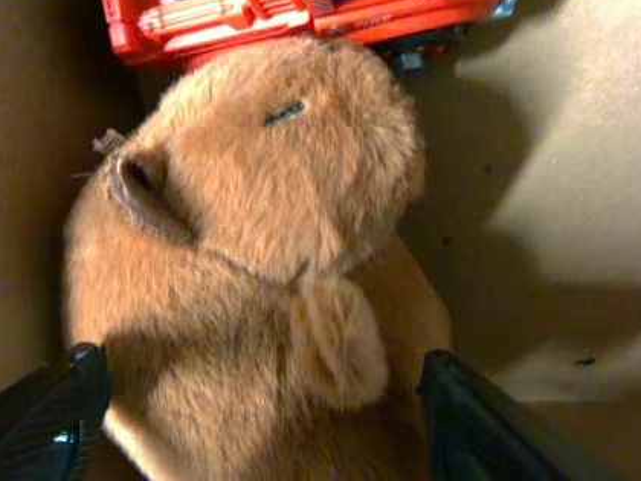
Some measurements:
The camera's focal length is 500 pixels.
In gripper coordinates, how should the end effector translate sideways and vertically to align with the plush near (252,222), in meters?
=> left: 0.001 meters; up: 0.031 meters
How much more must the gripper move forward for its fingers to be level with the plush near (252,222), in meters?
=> 0.007 meters
